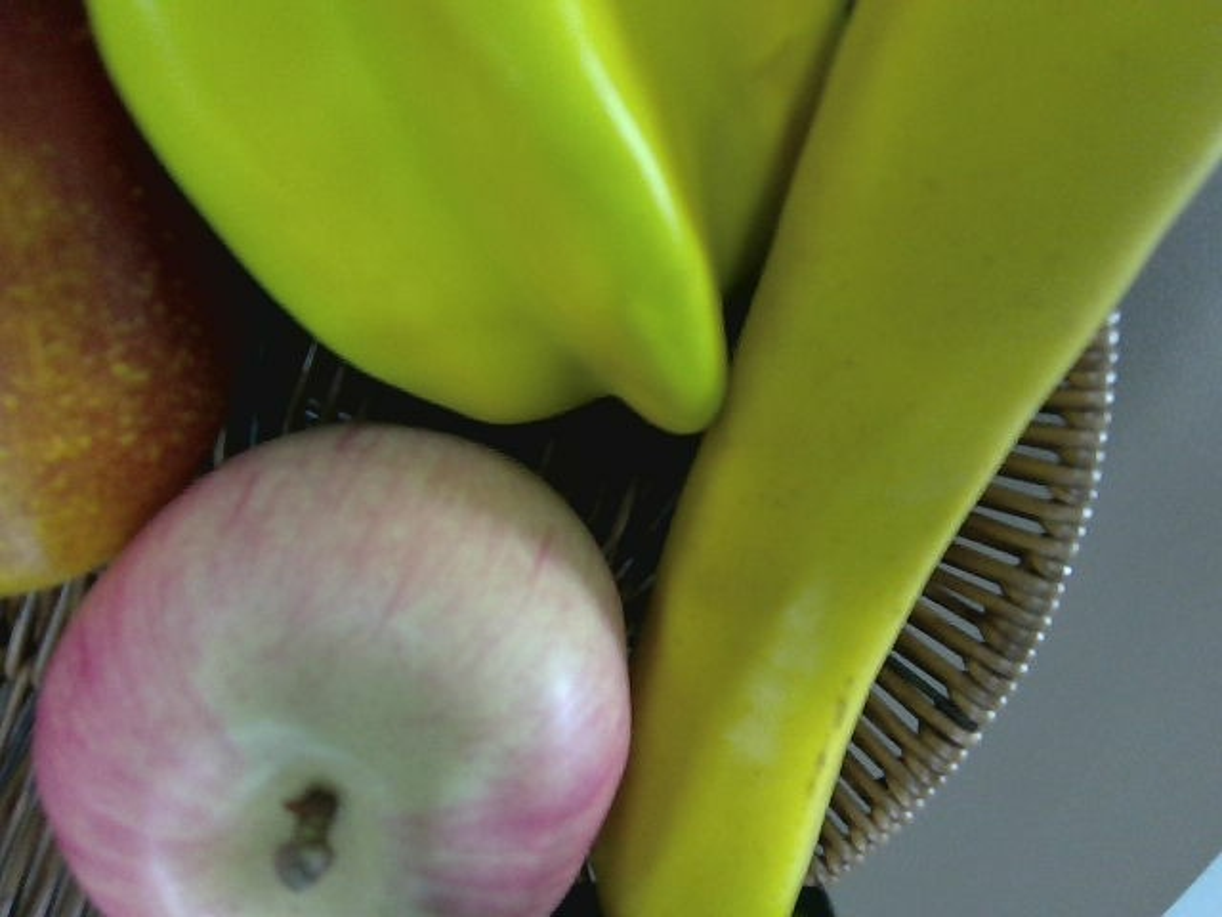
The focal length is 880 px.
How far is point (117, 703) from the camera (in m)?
0.097
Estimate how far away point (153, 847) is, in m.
0.101
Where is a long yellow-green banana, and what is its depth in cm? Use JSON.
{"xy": [1003, 153], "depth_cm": 7.8}
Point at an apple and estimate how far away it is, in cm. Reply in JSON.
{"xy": [337, 696], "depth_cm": 9.7}
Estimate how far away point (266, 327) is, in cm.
13.2
